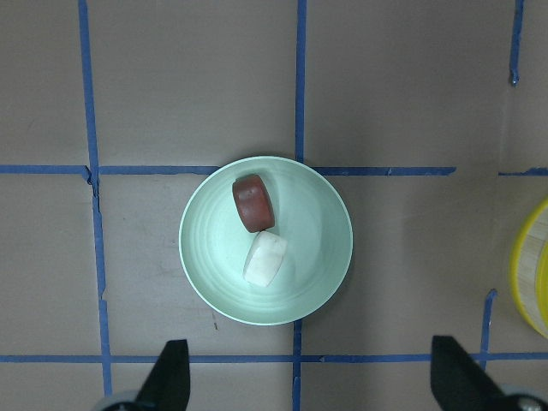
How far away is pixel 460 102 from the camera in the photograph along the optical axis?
0.46 m

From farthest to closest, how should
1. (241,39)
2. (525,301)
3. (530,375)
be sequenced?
(530,375) > (525,301) > (241,39)

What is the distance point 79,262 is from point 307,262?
27.7cm

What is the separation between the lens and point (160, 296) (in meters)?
0.49

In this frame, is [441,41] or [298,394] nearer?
[441,41]

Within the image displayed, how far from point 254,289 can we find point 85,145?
10.29 inches

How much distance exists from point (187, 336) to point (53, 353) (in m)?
0.17

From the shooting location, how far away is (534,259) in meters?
0.45

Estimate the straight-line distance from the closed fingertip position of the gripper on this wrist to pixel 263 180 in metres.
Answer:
0.32

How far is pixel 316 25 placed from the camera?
444 millimetres

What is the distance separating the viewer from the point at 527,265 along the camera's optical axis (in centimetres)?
46.2

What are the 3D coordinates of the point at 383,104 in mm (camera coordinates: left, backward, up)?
(-124, -459, 118)

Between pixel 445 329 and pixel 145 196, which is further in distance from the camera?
pixel 445 329

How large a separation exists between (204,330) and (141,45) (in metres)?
0.35

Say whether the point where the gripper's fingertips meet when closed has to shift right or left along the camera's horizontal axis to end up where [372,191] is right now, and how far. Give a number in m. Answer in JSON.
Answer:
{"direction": "right", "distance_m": 0.103}

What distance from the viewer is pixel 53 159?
1.512 feet

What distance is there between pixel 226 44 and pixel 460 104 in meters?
0.28

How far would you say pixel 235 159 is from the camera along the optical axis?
1.530 feet

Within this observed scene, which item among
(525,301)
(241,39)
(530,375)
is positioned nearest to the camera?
(241,39)

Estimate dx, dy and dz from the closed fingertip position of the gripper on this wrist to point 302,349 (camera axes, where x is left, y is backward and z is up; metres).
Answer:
(-0.021, -0.346, -0.124)

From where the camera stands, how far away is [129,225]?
476 millimetres

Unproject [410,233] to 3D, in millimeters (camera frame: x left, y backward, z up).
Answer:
(-164, -484, -32)

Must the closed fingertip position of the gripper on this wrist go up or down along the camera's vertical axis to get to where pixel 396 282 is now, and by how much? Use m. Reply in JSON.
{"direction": "down", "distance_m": 0.036}

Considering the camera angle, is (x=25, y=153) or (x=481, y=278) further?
(x=481, y=278)

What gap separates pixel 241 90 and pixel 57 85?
0.679 feet

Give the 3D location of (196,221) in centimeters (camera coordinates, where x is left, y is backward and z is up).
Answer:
(9.3, -46.5, -1.7)

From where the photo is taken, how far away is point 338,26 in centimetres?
44.5
